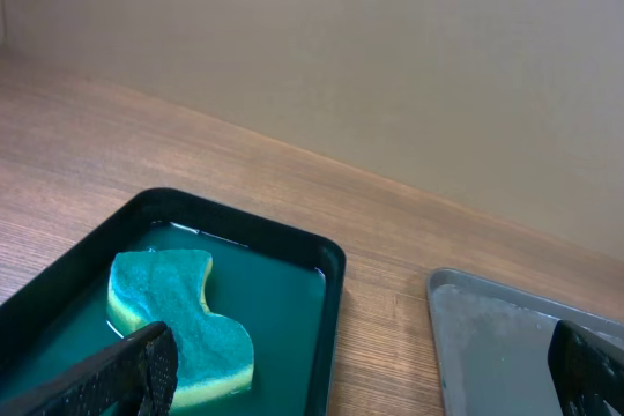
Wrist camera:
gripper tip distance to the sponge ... 8.3 inches
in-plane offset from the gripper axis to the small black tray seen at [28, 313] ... Left: 7.6 inches; down: 3.0 inches
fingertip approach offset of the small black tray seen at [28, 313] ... 3.8 inches
